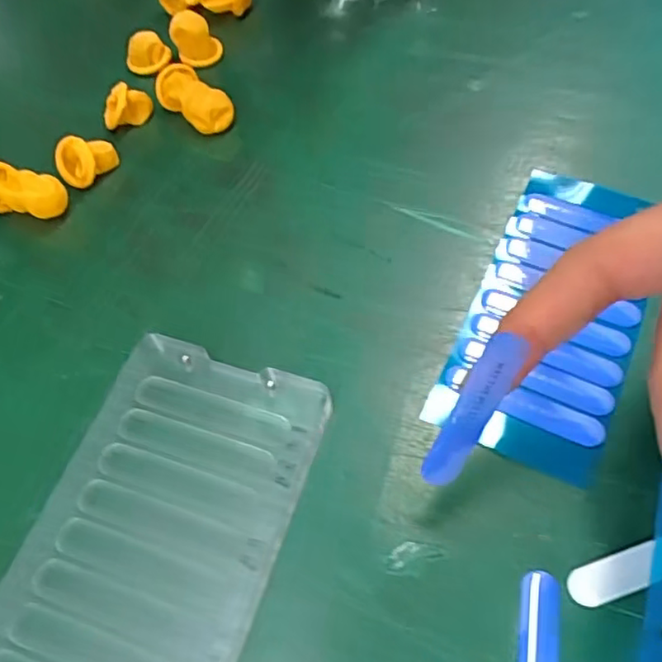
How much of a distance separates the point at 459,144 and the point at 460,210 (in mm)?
36

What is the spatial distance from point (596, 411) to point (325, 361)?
0.296 ft

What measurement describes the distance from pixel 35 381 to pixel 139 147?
0.115 m

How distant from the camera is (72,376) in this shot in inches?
8.55

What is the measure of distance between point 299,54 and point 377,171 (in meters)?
0.087

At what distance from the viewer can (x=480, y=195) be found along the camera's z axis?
0.812ft

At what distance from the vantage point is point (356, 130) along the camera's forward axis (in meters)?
0.270

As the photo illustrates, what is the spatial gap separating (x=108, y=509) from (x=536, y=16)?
29.0cm

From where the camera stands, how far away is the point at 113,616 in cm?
16.7

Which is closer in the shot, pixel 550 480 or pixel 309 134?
pixel 550 480

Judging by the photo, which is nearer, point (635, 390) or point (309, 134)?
point (635, 390)

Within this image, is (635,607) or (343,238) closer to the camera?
(635,607)

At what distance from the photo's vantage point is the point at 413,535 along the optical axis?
0.185m

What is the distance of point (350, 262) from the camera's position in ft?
0.773

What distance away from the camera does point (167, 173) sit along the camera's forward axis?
0.262 metres

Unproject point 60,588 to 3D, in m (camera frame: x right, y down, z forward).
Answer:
(-0.075, 0.071, 0.171)

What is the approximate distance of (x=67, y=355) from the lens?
8.73 inches

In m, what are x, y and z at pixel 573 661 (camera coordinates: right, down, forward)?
(0.065, 0.089, 0.165)

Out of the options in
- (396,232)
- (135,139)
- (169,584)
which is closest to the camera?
(169,584)

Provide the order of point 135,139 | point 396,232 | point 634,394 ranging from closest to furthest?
1. point 634,394
2. point 396,232
3. point 135,139

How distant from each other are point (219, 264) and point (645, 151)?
182mm

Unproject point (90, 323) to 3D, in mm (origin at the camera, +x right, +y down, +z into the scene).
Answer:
(-89, -3, 228)

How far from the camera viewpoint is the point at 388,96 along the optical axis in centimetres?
27.9
